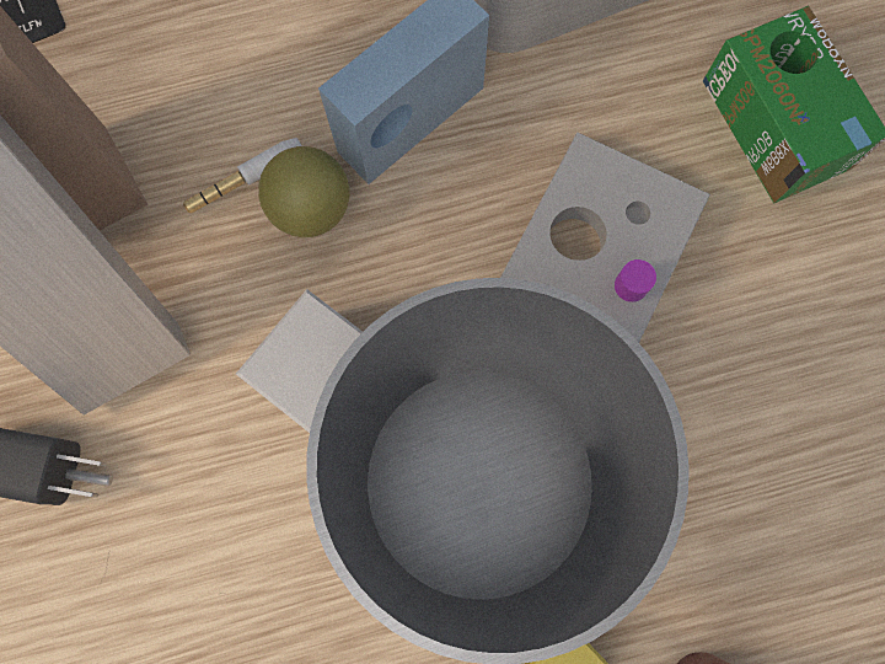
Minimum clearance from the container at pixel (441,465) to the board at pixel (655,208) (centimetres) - 2.9 cm
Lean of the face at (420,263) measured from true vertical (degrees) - 90°
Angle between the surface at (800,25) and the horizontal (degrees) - 1°
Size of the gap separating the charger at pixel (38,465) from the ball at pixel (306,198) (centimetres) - 12.2 cm
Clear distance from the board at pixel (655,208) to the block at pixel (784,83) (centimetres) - 3.1 cm
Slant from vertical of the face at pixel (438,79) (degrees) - 0°
